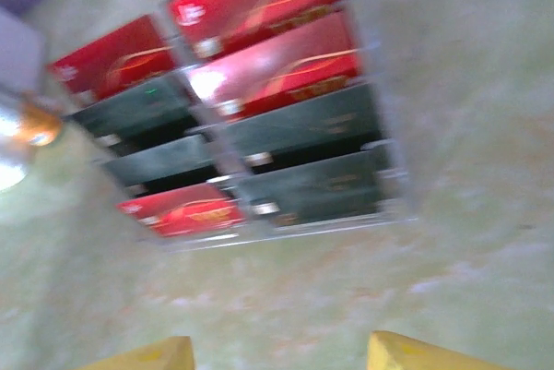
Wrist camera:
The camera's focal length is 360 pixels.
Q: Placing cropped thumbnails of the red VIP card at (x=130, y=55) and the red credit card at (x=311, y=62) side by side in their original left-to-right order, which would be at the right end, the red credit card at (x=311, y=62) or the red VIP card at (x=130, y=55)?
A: The red credit card.
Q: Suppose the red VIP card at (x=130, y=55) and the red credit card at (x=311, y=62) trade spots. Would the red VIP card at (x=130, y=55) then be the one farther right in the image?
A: Yes.
